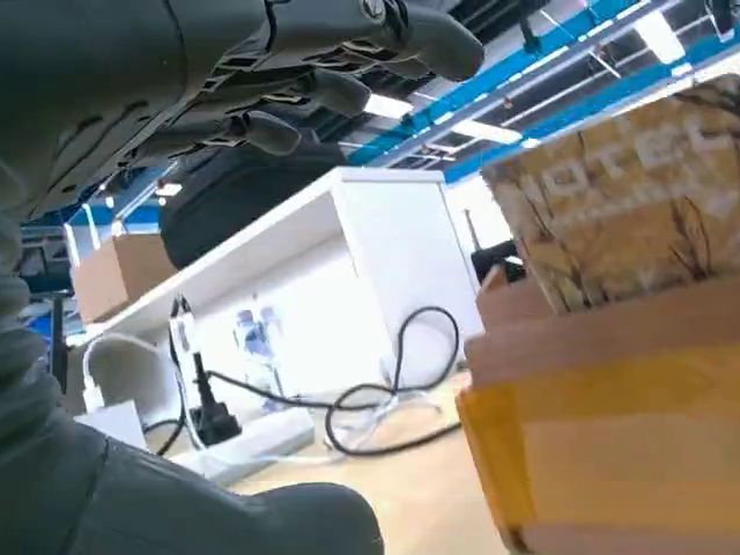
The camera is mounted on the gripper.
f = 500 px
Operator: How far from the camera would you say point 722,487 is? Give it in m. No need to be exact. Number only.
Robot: 0.11
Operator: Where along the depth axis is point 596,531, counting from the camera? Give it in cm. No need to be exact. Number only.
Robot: 13
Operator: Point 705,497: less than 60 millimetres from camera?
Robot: no
